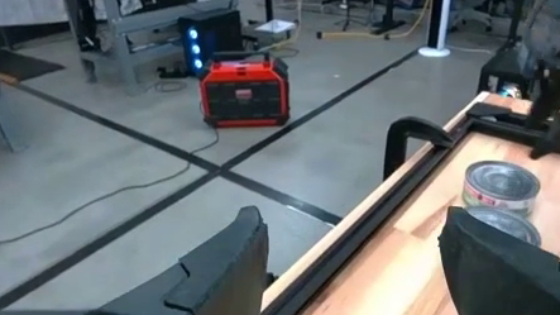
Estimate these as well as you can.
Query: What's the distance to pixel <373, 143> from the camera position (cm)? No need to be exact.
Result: 239 cm
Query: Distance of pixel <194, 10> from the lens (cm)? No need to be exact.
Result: 340 cm
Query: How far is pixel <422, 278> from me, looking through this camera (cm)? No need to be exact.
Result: 39 cm
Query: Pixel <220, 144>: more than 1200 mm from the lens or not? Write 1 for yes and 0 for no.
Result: 1
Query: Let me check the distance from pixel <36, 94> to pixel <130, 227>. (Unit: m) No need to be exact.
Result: 2.12 m
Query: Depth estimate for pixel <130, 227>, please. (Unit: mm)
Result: 1874 mm
